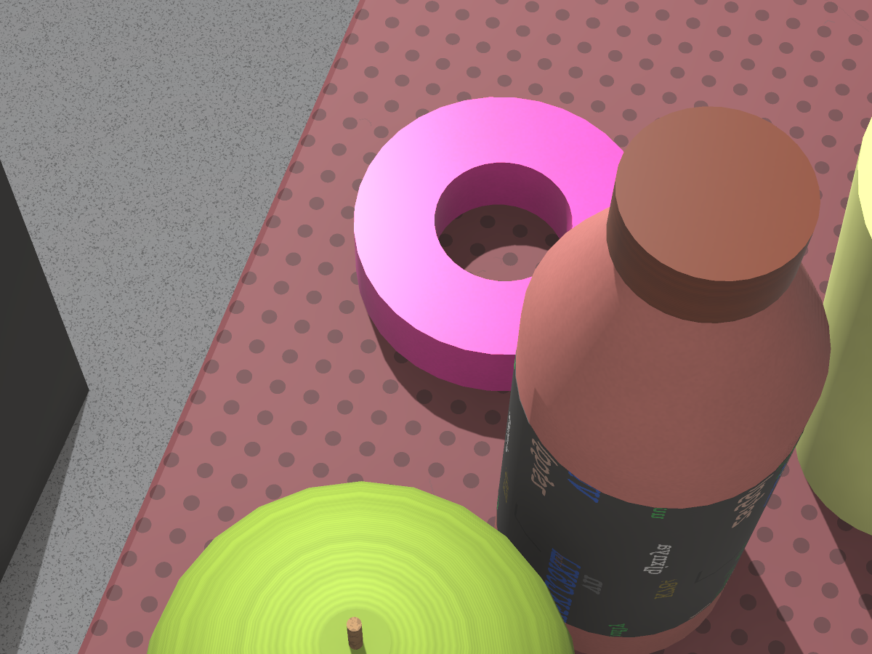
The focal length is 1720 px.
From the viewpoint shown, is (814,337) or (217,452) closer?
(814,337)

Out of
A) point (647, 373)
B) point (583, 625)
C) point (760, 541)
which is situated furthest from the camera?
point (760, 541)

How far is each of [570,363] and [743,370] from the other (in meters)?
0.03

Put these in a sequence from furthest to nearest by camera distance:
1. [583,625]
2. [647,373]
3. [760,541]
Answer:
[760,541], [583,625], [647,373]

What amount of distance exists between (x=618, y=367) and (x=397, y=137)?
0.499ft

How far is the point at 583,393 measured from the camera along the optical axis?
27.8 centimetres

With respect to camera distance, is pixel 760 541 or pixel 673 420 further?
pixel 760 541

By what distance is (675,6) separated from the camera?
17.78 inches

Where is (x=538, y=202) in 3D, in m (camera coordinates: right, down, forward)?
(0.025, -0.030, 0.417)

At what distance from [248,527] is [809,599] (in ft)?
0.44

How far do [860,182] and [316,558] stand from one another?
0.12 metres

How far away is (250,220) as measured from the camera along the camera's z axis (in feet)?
4.20

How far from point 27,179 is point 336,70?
0.90m

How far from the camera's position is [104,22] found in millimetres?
1363

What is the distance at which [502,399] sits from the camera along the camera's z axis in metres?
0.40

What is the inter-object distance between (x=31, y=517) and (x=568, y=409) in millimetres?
945

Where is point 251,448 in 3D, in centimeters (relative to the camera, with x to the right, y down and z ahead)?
(-4.2, 2.8, 39.2)

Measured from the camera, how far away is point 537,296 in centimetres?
28.9

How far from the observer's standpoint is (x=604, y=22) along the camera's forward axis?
449 millimetres

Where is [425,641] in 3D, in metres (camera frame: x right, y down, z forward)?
(-0.002, 0.054, 0.295)

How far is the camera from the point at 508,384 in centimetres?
39.7

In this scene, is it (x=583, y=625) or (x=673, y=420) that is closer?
(x=673, y=420)

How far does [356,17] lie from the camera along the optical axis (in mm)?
449
